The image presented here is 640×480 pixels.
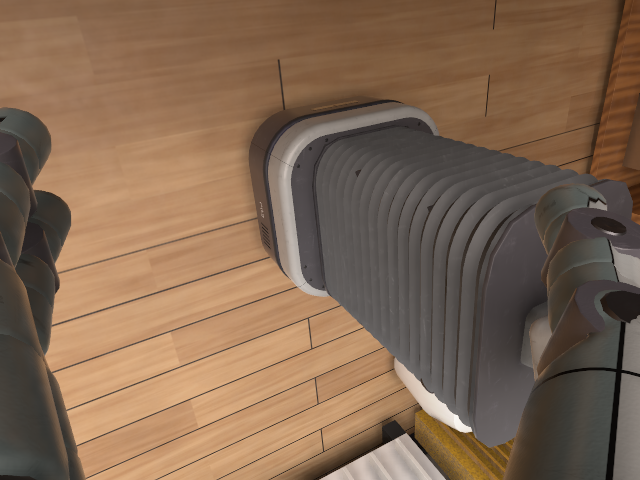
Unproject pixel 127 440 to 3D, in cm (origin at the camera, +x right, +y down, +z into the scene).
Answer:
(-60.4, 62.9, 142.5)

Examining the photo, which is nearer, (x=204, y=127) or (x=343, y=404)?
(x=204, y=127)

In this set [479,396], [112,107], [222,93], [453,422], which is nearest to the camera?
[479,396]

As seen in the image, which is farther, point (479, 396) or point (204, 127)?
point (204, 127)

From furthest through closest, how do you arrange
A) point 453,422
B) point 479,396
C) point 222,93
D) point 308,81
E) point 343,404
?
point 343,404
point 453,422
point 308,81
point 222,93
point 479,396

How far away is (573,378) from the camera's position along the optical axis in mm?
69

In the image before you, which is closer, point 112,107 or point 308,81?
point 112,107

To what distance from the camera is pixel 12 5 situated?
2.956ft

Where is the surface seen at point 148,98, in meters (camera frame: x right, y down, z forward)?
(-0.407, -0.336, 1.078)

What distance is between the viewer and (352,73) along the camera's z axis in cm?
129.8

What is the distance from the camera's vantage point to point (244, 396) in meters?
1.580

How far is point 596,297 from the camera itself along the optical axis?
3.27 inches

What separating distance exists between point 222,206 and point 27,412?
4.106 ft

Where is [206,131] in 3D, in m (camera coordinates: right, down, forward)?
(-0.293, -0.280, 1.171)

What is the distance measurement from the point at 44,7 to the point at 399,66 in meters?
0.912

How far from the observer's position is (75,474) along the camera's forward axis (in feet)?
0.220

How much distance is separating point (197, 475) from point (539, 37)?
6.409 feet

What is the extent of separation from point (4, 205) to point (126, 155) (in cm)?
112.1

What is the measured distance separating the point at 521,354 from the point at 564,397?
0.747 metres

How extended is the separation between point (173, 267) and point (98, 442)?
1.993 ft

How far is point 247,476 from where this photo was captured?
1744 mm

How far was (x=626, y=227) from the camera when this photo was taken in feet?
0.352

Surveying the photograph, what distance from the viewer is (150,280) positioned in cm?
125.6
